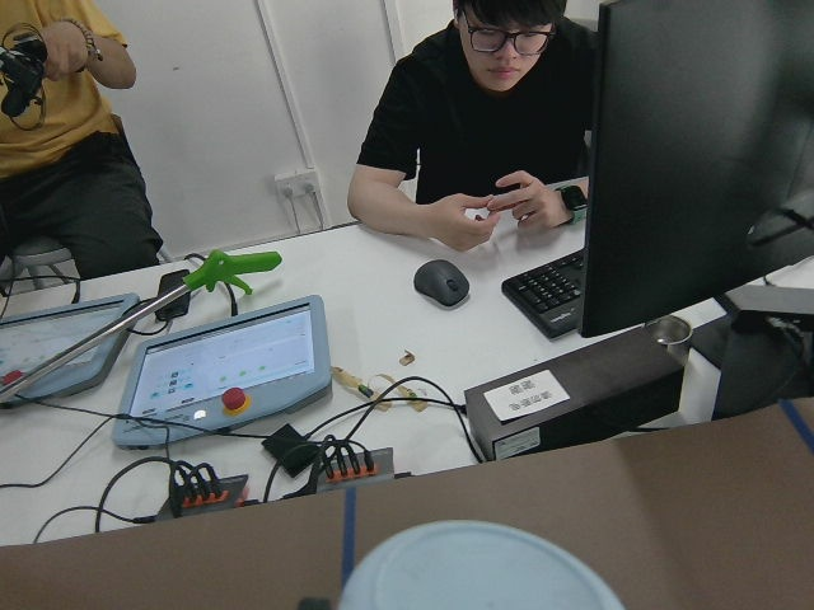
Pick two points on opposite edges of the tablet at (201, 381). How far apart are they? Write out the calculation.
True size ≈ 29.6 cm
Edges: (121, 404), (328, 345)
Size in pixels = √((328 - 121)² + (404 - 345)²) = 215 px
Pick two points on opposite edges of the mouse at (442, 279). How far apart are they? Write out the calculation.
True size ≈ 6.4 cm
Edges: (433, 298), (452, 263)
Size in pixels = √((452 - 433)² + (298 - 263)²) = 40 px
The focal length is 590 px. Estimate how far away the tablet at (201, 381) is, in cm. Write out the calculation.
Distance from the camera = focal length · true size / size in pixels = 590 · 29.6 / 215 = 81.2 cm
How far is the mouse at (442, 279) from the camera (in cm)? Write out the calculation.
Distance from the camera = focal length · true size / size in pixels = 590 · 6.4 / 40 = 94.4 cm
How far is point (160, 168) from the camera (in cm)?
230.8
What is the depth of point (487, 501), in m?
0.506
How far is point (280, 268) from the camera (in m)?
1.079
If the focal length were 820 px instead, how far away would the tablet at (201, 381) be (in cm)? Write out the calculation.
Distance from the camera = focal length · true size / size in pixels = 820 · 29.6 / 215 = 112.9 cm
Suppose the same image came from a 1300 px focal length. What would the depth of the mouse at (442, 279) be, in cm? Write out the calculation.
Distance from the camera = focal length · true size / size in pixels = 1300 · 6.4 / 40 = 208.0 cm
